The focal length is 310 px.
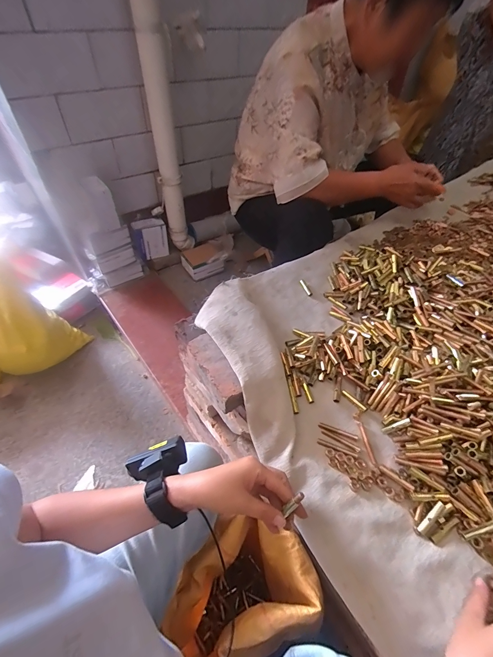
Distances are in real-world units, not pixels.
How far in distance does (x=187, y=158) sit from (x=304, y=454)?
4.052ft

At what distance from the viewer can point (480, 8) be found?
3.850 ft

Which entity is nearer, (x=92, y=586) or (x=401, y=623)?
(x=92, y=586)

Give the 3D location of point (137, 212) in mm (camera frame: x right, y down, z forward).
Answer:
(-433, -458, 1218)

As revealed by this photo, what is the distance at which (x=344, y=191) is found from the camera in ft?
2.553

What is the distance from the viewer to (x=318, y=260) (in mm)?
717

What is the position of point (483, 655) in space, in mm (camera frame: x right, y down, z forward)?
(212, 292, 275)

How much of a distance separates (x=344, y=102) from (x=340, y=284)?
1.725 ft

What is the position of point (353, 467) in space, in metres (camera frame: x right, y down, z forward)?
(0.145, 0.188, 0.416)

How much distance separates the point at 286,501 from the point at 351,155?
96.8cm

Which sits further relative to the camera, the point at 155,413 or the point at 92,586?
the point at 155,413

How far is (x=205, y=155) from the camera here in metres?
1.272

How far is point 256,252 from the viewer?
1.383 meters

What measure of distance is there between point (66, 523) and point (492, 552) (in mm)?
484

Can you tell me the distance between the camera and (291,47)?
26.82 inches

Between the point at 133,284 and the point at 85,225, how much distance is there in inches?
10.92

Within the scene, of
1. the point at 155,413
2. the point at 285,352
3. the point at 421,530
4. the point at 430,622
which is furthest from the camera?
the point at 155,413

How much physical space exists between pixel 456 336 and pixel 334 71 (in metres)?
0.708

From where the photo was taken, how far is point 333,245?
77.3 centimetres

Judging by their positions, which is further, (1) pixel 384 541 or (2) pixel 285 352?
(2) pixel 285 352

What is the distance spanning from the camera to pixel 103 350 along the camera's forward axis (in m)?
1.220

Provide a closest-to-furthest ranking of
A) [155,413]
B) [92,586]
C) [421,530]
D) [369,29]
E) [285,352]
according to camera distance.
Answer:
1. [92,586]
2. [421,530]
3. [285,352]
4. [369,29]
5. [155,413]

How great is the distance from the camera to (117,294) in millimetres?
1230
